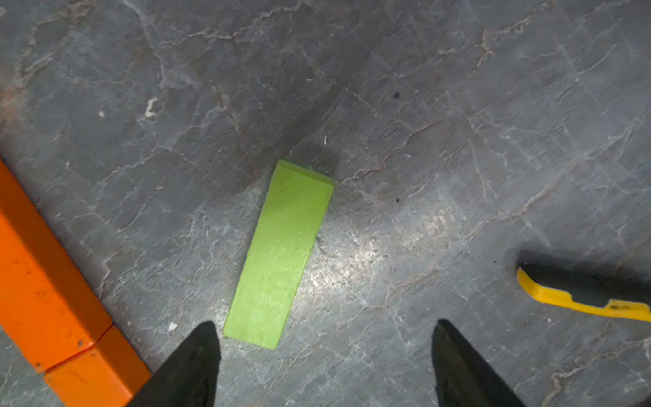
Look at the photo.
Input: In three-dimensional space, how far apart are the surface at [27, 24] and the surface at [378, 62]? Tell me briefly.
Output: Somewhere around 5.5 inches.
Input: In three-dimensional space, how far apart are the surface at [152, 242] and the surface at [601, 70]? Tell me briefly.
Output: Somewhere around 8.2 inches.
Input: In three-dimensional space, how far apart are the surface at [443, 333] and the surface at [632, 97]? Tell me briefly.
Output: Somewhere around 5.3 inches.
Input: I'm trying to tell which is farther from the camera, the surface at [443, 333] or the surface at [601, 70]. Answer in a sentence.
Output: The surface at [601, 70] is deeper.
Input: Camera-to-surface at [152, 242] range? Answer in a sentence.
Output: Its depth is about 5.9 inches.
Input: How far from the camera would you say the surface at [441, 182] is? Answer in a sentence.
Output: I'd estimate 5.7 inches.
